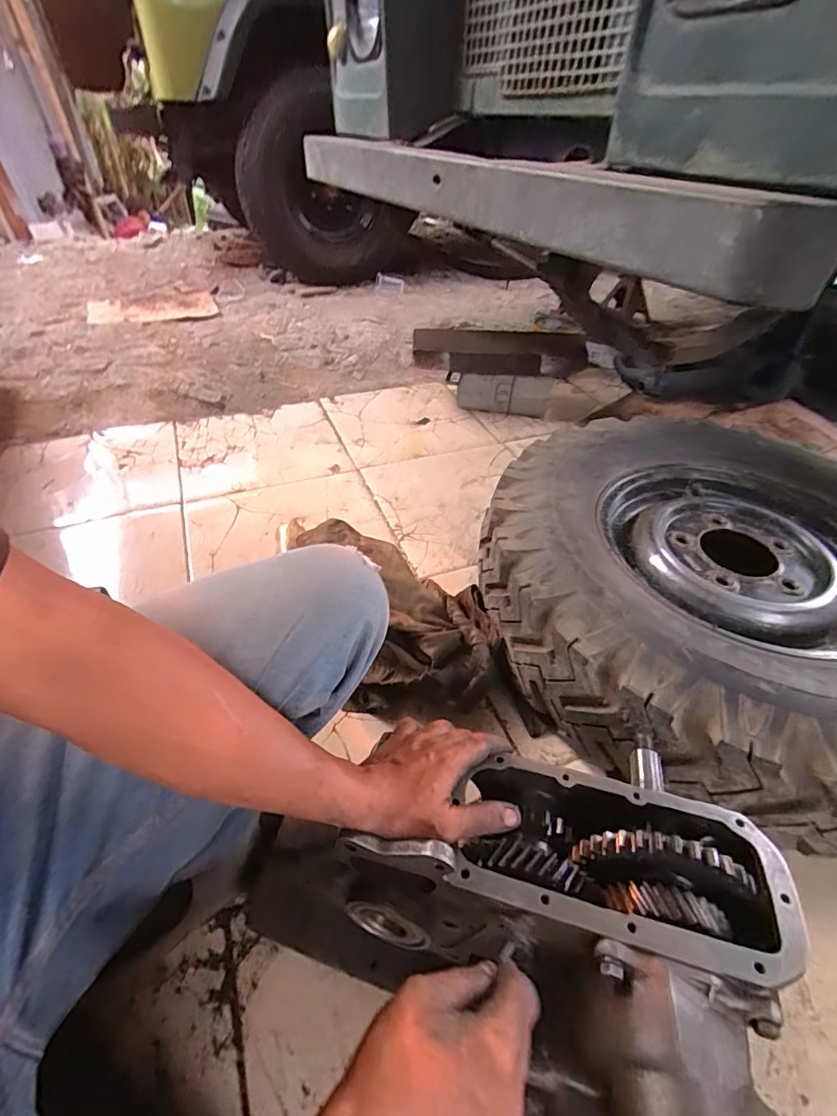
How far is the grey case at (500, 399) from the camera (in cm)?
136.8
